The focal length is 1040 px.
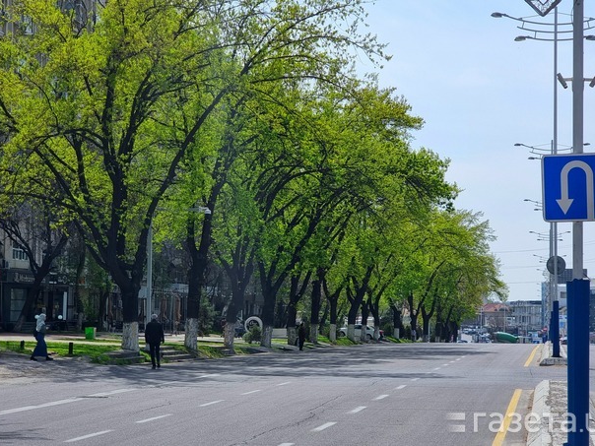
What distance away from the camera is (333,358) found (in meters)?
46.3

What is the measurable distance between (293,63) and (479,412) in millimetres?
23084

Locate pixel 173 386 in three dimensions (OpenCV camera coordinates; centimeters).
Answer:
(-310, 410, 2605)

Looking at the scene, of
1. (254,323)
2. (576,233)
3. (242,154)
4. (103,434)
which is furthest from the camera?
(254,323)

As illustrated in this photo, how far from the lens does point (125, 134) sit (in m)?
40.4

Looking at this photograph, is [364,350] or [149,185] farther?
[364,350]

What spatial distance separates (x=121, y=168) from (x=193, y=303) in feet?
31.2

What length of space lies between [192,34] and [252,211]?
9.50m

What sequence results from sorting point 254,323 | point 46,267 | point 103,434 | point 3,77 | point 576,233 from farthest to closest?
point 254,323 > point 46,267 > point 3,77 > point 103,434 > point 576,233

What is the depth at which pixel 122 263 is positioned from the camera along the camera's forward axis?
40.5 m

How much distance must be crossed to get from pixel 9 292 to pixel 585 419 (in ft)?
204

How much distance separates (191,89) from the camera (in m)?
41.4

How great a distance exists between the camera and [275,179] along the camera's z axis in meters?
52.8

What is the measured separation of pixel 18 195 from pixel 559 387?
2379 centimetres

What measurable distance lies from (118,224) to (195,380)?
12.1 metres

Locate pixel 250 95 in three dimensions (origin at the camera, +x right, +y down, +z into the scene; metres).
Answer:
(-1.79, -4.85, 39.62)

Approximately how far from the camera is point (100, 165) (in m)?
42.3

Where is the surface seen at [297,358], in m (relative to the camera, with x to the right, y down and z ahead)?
(-0.02, 6.05, 46.25)

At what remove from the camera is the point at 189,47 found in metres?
38.1

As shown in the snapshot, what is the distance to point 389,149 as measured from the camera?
2159 inches

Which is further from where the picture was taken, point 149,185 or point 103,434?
point 149,185

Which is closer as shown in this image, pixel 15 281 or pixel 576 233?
pixel 576 233

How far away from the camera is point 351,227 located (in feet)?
213
